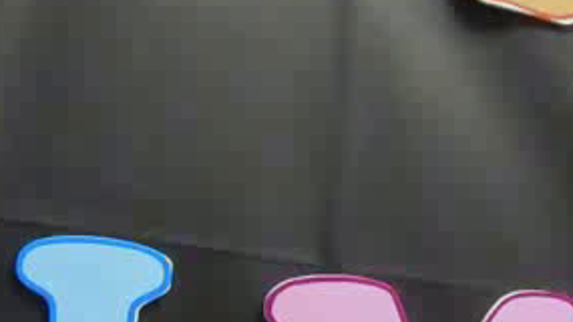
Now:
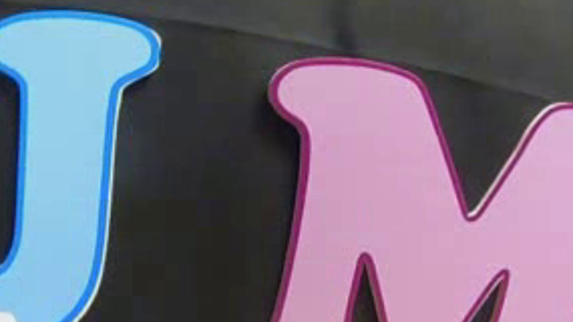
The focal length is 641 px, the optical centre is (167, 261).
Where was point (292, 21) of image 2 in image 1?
[284, 241]
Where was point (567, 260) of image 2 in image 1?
out of view
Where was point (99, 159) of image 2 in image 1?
out of view
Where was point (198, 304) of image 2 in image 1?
out of view
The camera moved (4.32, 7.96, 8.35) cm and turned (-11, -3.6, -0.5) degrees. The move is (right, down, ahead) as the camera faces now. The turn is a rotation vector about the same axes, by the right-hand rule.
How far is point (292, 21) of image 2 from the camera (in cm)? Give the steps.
In image 1: (284, 241)
Lens distortion: too large to triangulate
Depth by eye ≈ 45.5 cm
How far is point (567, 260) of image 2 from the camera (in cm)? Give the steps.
In image 1: out of view, so can't triangulate
Depth by eye ≈ 49.6 cm
